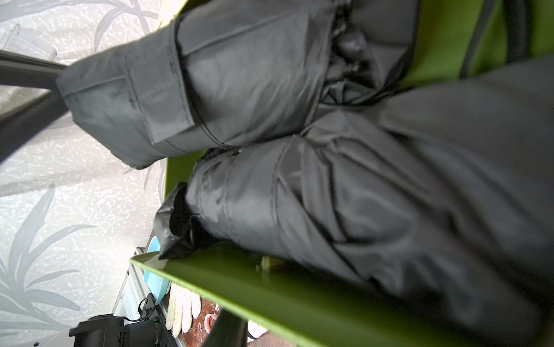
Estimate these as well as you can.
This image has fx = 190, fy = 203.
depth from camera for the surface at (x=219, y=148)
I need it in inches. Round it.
4 in
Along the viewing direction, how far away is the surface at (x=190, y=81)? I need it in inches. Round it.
3 in
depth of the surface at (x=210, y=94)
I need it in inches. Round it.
3 in
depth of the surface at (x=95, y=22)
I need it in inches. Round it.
20 in
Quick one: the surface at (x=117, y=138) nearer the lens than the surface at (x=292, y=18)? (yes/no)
no
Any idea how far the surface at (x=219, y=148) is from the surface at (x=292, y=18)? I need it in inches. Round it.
3 in
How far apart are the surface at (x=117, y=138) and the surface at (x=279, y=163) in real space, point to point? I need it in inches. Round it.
4 in
